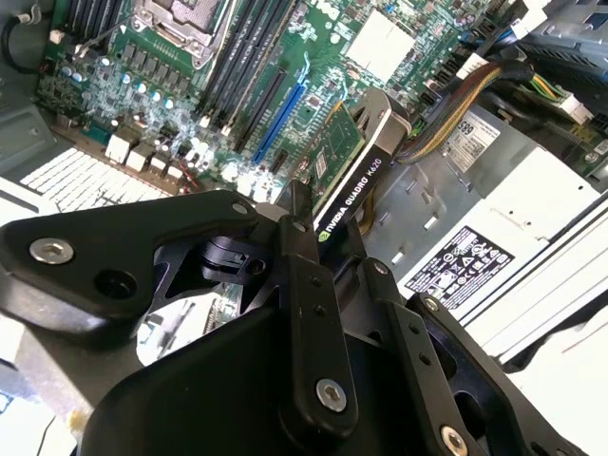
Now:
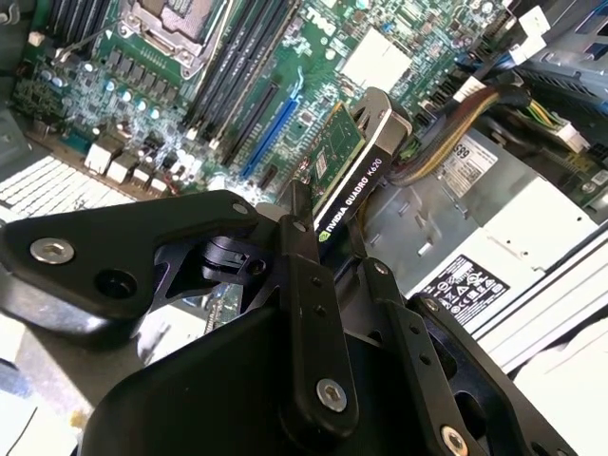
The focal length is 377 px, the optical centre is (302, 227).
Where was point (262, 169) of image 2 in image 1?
[273, 154]
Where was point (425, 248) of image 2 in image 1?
[430, 222]
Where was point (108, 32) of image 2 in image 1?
[123, 27]
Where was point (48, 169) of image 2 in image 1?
[73, 160]
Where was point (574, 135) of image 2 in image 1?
[577, 106]
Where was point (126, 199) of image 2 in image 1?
[145, 186]
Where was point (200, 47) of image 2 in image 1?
[210, 37]
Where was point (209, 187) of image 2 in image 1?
[222, 174]
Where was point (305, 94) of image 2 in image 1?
[312, 79]
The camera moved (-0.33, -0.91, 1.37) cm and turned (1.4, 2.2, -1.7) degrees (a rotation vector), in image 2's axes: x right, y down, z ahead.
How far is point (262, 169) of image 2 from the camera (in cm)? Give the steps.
In image 1: (273, 154)
Lens distortion: small
Corrected for the turn = (273, 154) rotated by (-1.4, -2.2, 1.7) degrees = (261, 162)
Parallax in y = 162 - 169 = -7 px, too small to triangulate
Estimated depth: about 36.6 cm
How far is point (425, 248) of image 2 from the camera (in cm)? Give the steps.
In image 1: (430, 222)
Lens distortion: small
Corrected for the turn = (430, 222) rotated by (-1.4, -2.2, 1.7) degrees = (414, 235)
Parallax in y = 235 - 248 = -13 px
Pixels from centre = 235 - 227 = 8 px
Depth = (focal length * move down - pixels from centre * move ahead) / parallax = (377 * (-0.91) - 8 * 1.37) / (-13) = (-343.07 - 10.96) / (-13) = -354.03 / (-13) = 27.2 cm
